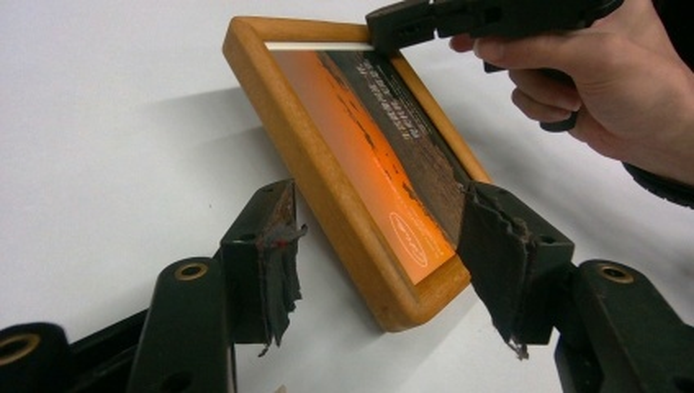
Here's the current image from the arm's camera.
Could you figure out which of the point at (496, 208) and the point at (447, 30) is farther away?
point at (447, 30)
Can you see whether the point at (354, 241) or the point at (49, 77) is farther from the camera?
point at (49, 77)
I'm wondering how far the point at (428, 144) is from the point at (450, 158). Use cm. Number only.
1.7
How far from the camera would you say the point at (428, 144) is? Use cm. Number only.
21.2
